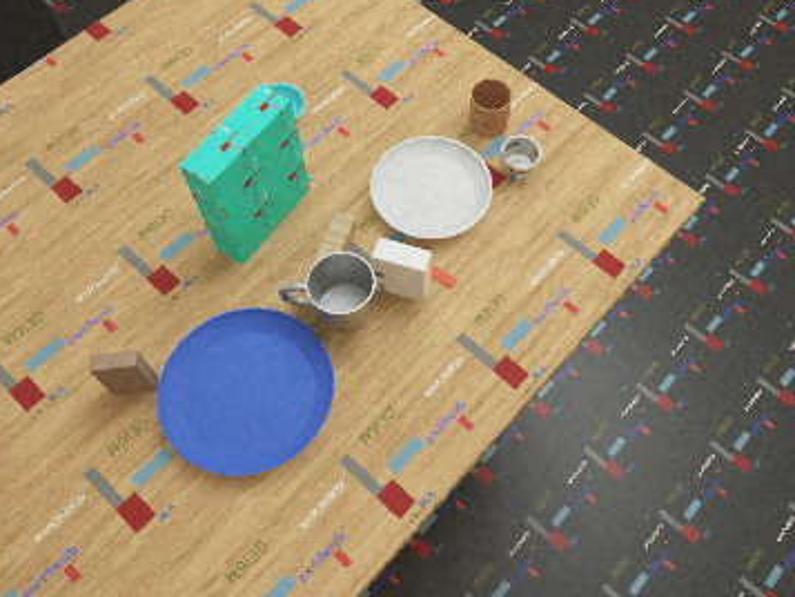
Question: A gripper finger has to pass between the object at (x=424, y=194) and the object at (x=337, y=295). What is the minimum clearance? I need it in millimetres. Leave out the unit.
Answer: 82

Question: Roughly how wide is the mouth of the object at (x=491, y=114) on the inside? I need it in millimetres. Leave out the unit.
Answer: 52

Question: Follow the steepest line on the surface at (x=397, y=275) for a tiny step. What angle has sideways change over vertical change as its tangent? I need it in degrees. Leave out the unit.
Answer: 1

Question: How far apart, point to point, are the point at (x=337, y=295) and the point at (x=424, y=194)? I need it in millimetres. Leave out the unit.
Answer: 180

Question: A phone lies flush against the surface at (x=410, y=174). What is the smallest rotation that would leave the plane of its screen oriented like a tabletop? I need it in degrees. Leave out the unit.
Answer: 1

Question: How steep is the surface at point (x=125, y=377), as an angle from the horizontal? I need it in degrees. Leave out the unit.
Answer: 89

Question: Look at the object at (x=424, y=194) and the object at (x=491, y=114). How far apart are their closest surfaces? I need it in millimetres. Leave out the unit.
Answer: 34

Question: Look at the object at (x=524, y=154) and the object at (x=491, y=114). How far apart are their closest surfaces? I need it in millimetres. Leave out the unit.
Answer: 31

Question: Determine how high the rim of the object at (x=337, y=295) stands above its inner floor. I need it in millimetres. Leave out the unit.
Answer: 67

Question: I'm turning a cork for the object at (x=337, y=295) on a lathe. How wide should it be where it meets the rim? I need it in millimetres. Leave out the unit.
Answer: 75

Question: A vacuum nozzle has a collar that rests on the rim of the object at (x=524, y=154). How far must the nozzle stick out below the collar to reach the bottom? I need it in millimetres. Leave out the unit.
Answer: 29

